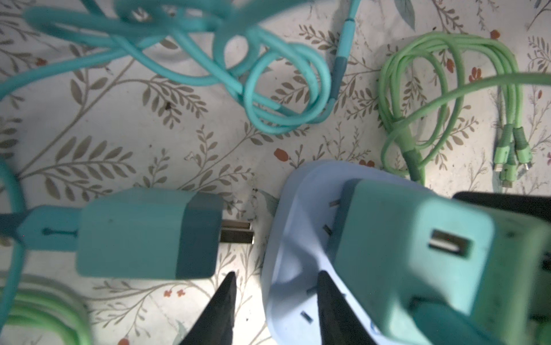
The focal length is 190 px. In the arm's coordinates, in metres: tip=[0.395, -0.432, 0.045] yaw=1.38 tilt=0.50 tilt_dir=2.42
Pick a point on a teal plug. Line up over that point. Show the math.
Teal plug: pixel (148, 234)
Where the gripper would land: (273, 284)
Error right in the picture ≈ -0.049 m
Error up in the picture ≈ 0.032 m
Picture right, in the arm's axes = (cos(yaw), sin(yaw)) = (cos(1.38), sin(1.38)) = (0.190, 0.982)
Picture up, in the arm's axes = (-sin(yaw), cos(yaw)) = (-0.982, 0.190)
Move = error right × picture right + error up × picture up = -0.049 × (0.190, 0.982) + 0.032 × (-0.982, 0.190) = (-0.041, -0.042) m
New position = tip + move = (0.395, -0.432) + (-0.041, -0.042) = (0.354, -0.474) m
Distance to move = √((-0.041)² + (-0.042)²) = 0.059 m
Lined up before the move (within 0.02 m)? 0.059 ≥ 0.02, so no
